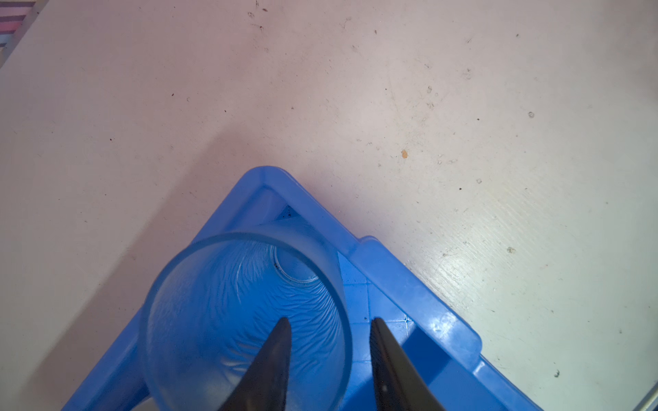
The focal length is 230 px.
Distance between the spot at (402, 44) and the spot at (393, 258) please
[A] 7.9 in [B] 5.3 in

A

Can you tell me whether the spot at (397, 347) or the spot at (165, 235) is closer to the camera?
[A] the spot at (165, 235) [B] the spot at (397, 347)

B

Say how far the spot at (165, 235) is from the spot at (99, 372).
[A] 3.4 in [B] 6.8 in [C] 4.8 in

C

